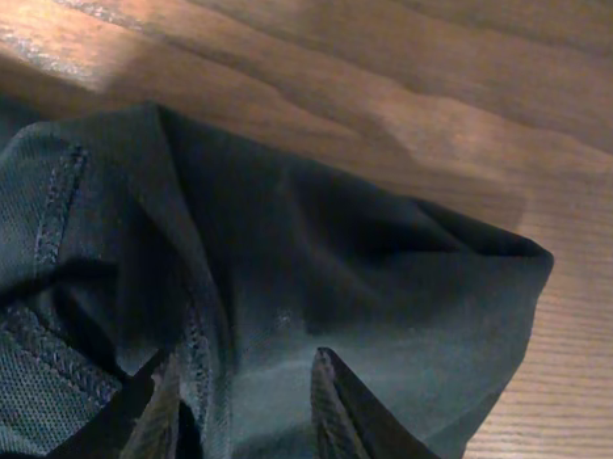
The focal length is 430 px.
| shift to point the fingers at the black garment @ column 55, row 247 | 2.0 in left, 0.7 in up. |
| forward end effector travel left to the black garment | 1.1 in. |
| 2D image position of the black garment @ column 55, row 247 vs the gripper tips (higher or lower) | Higher. |
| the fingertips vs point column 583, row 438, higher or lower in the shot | Higher. |
